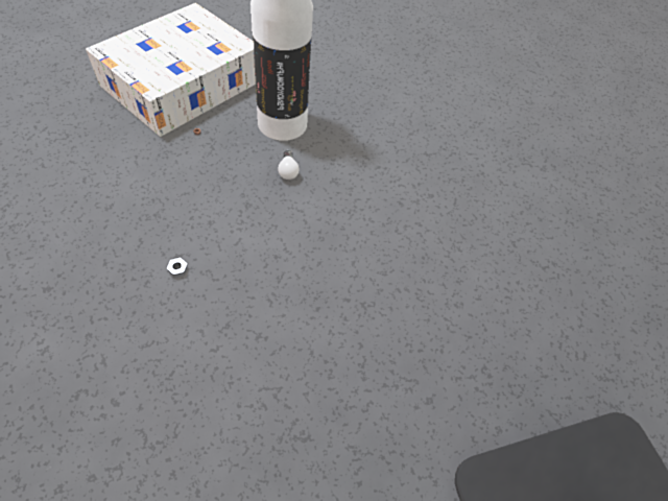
the box at (174,67) depth estimate (mm) = 684
the spot at (478,85) depth estimate (mm) = 831
the bulb at (288,166) depth estimate (mm) = 646
the spot at (318,106) depth estimate (mm) = 762
the spot at (516,446) depth estimate (mm) = 481
